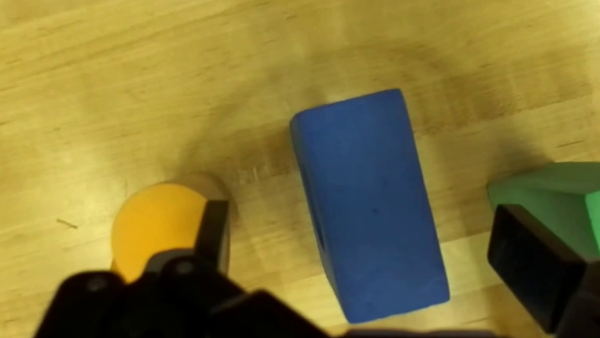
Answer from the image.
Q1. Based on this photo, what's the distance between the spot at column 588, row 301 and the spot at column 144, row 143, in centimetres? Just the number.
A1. 19.3

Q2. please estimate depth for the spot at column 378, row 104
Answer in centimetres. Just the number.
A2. 16.2

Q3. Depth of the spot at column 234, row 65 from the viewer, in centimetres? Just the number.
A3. 23.4

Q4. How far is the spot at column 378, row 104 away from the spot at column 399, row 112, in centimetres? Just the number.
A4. 0.7

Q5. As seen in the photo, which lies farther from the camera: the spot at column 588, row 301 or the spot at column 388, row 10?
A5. spot at column 388, row 10

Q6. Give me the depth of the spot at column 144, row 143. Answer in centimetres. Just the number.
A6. 23.2

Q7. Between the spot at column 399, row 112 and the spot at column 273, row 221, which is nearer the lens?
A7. spot at column 399, row 112

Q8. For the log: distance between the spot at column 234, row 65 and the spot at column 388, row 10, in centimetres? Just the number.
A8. 8.1

